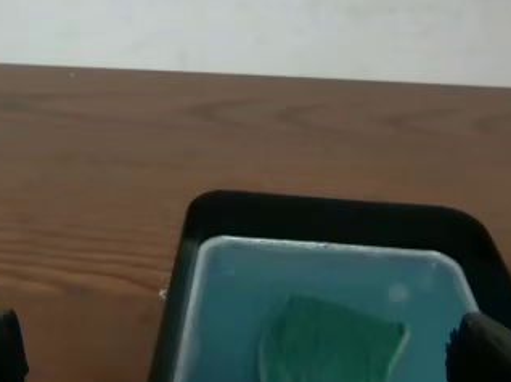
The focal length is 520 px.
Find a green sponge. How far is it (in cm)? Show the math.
Pixel: (328, 347)
Edges: (259, 369), (391, 369)
Size in the image = 391 − 259 = 132 px
Physical size ≈ 6.2 cm
Depth = focal length × physical size ÷ size in the image = 520 × 6.2 ÷ 132 = 24.4 cm
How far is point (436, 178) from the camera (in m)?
0.444
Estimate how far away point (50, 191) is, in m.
0.402
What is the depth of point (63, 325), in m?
0.295
